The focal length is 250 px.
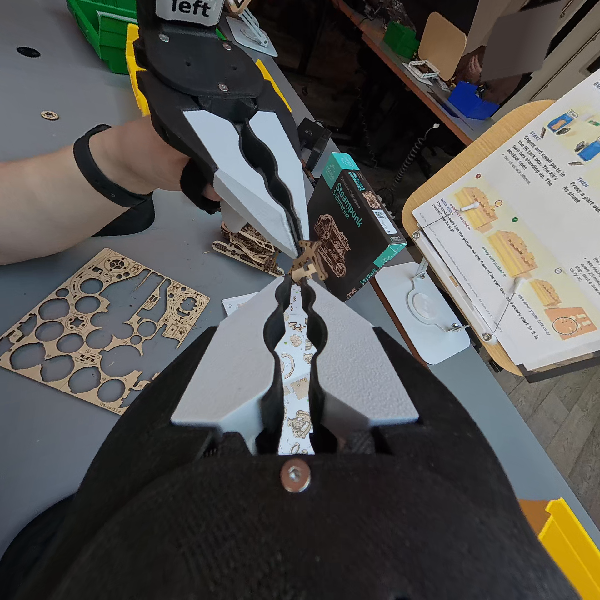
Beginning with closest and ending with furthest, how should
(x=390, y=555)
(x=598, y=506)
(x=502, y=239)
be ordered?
(x=390, y=555)
(x=502, y=239)
(x=598, y=506)

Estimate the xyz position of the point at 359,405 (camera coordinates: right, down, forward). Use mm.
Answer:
(16, 28, 67)

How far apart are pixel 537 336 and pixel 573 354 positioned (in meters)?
0.04

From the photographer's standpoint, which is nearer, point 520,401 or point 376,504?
point 376,504

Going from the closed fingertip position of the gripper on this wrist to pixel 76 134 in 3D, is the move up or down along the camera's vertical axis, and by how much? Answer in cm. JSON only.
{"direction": "up", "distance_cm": 28.3}

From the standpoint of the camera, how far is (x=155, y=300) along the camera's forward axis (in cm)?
36.0

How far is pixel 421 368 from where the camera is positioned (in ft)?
0.26

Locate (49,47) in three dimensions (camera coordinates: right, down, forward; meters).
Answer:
(-0.539, -0.545, 0.542)

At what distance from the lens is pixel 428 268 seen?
1.98 meters

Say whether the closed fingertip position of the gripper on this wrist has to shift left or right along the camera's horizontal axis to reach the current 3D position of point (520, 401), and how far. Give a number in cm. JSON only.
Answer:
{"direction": "right", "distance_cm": 144.1}

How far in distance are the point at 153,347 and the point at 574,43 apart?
5.11 meters

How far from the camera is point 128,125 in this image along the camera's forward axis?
0.664 ft

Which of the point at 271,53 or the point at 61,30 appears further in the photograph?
the point at 271,53

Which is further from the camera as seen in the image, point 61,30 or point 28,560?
point 61,30

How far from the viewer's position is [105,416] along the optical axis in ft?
0.93

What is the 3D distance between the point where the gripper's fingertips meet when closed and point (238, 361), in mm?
81

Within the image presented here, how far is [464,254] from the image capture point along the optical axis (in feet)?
1.29

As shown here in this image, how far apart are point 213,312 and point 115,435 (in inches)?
13.21

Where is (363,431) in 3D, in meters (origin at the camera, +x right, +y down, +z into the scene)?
(0.016, 0.033, 0.063)

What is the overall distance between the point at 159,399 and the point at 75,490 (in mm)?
302

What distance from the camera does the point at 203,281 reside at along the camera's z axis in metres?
0.40

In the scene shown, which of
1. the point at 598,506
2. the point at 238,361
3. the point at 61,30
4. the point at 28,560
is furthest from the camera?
the point at 598,506

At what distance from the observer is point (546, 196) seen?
0.33 metres

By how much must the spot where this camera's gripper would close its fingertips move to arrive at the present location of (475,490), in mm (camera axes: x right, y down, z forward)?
(37, 52, -102)

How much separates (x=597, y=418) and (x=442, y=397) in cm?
289.7

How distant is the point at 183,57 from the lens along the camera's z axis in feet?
0.50

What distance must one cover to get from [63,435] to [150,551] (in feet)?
1.08
